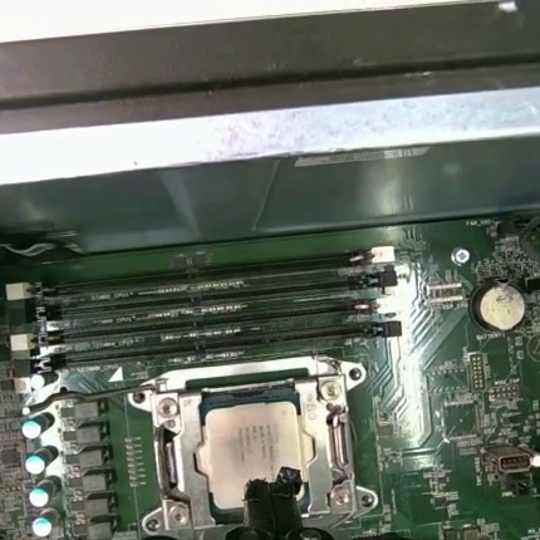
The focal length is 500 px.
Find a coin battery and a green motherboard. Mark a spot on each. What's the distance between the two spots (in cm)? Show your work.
Coin battery: at (496, 305), depth: about 21.6 cm
Green motherboard: at (443, 413), depth: about 22.1 cm
Gap in the image plane: about 5.3 cm
Depth gap = 22.1 - 21.6 = 0.5 cm
Distance = sqrt(gap in the image plane^2 + depth gap^2) = sqrt(5.3^2 + 0.5^2) = 5.3 cm
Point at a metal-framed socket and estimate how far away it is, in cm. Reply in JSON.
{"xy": [168, 440], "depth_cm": 21.3}
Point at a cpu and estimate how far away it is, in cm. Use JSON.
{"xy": [253, 442], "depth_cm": 21.0}
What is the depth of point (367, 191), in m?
0.15
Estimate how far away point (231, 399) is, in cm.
21.2
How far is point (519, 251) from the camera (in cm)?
22.2
